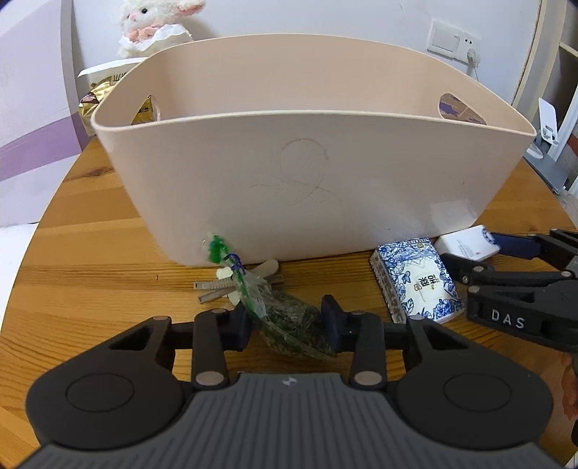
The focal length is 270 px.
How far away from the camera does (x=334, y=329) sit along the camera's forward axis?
4.05 inches

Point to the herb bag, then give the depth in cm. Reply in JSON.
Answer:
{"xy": [289, 321], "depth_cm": 12.5}

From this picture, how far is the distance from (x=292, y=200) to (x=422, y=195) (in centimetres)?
7.5

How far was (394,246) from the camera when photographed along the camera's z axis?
17.1 centimetres

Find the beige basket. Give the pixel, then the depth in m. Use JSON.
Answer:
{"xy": [311, 188], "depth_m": 0.119}

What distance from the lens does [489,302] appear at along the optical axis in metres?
0.11

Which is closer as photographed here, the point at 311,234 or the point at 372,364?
the point at 372,364

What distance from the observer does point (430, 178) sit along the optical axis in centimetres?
12.6

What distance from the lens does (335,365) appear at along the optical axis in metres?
0.14

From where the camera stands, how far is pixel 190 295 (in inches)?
6.55

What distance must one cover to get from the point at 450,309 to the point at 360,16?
1.821ft

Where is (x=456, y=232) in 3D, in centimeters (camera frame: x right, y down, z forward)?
(13.5, -0.1, 19.0)

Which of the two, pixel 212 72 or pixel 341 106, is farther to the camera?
pixel 341 106

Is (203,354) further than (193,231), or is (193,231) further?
(193,231)

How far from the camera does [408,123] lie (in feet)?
0.31

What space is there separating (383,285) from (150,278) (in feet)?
0.53

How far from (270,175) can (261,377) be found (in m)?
0.08

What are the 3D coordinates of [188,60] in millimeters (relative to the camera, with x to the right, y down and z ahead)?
(-98, -167, 208)

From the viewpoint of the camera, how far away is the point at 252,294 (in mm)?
127
